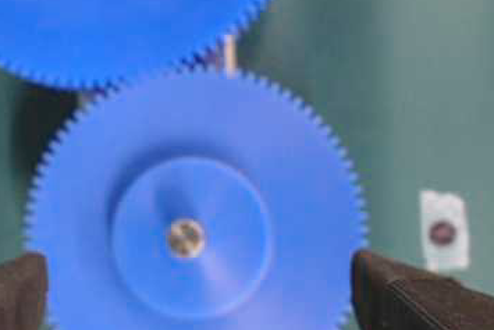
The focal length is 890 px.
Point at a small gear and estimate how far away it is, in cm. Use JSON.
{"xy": [195, 236], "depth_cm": 29.0}
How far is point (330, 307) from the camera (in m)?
0.31
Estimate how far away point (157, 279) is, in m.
0.31
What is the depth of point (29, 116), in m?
0.38
